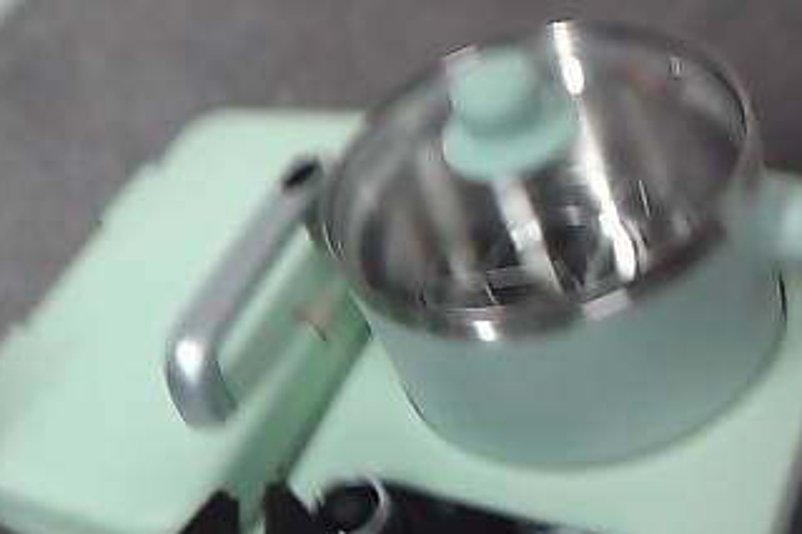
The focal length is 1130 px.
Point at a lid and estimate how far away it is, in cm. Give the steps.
Pixel: (562, 166)
Edge pixels: (326, 241), (751, 120)
Apparent span = √((751 − 326)² + (241 − 120)²) = 442 px
True span ≈ 15.3 cm
Distance = focal length × true span / apparent span = 1130 × 15.3 / 442 = 39.1 cm
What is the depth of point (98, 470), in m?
0.479
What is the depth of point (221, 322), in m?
0.460
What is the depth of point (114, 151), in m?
0.838
